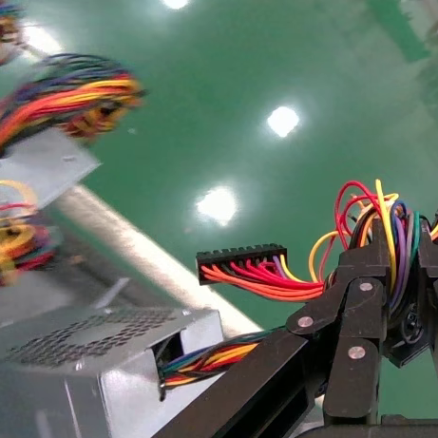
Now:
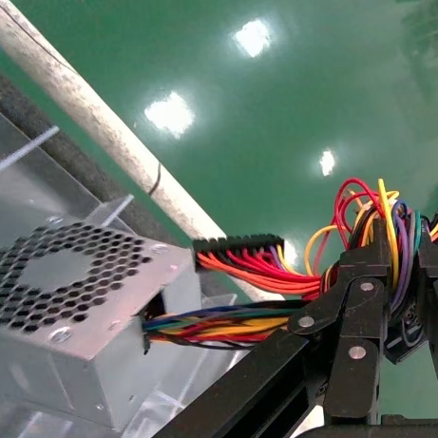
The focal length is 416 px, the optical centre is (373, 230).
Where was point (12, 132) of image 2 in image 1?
[94, 285]
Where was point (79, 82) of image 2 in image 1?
[139, 238]
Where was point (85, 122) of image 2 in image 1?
[147, 268]
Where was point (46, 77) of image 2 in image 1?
[115, 241]
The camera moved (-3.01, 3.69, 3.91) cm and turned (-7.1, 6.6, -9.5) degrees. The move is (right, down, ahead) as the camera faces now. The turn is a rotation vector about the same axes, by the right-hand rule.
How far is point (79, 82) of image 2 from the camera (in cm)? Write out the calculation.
Same point in image 1: (139, 238)
Lens distortion: small
Corrected for the turn = (139, 238) rotated by (7.1, -6.6, 9.5) degrees = (75, 139)
Disparity in y = 139 - 82 = 57 px
Pixels from centre = 139 - 230 = -91 px
Depth = (focal length · move down - pixels from centre · move ahead) / disparity = (416 · 3.69 - (-91) · 3.91) / 57 = (1535.04 - (-355.81)) / 57 = 1890.85 / 57 = 33.2 cm
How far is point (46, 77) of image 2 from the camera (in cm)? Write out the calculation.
Same point in image 1: (115, 241)
Lens distortion: too large to triangulate
Depth by eye ≈ 30.9 cm
